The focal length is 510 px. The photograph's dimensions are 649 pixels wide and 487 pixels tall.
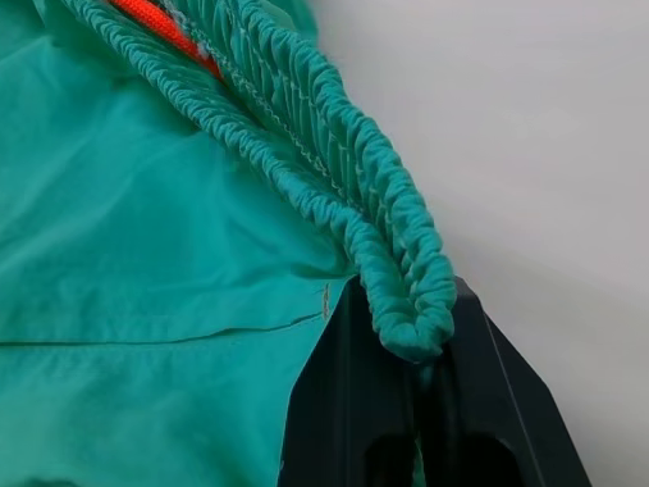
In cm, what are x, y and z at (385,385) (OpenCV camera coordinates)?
(0.8, 1.7, 6.1)

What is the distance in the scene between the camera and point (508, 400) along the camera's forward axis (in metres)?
0.061

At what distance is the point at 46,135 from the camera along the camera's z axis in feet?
0.540

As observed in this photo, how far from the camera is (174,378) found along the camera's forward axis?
0.401 ft

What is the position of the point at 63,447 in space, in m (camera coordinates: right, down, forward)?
(-0.062, 0.049, 0.123)

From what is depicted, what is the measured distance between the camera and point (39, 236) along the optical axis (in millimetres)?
151

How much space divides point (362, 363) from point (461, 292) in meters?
0.018

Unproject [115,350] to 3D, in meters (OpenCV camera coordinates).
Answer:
(-0.054, 0.028, 0.132)

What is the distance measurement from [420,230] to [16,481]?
0.118m

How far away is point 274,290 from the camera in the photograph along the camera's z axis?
0.119 metres

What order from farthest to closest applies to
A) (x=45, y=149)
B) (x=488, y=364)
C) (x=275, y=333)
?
(x=45, y=149) → (x=275, y=333) → (x=488, y=364)

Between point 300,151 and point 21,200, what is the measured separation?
106mm

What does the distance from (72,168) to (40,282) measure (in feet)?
0.120

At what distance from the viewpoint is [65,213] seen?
0.498 feet

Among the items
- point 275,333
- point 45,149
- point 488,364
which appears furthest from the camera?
point 45,149

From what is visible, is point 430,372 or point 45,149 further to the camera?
point 45,149

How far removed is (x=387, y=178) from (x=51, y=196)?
122 mm

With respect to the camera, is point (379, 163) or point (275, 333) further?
point (275, 333)

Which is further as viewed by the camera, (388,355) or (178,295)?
(178,295)

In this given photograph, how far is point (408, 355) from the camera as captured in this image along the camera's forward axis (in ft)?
0.212

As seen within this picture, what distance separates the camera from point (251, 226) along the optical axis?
0.125 m

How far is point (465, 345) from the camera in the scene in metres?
0.065
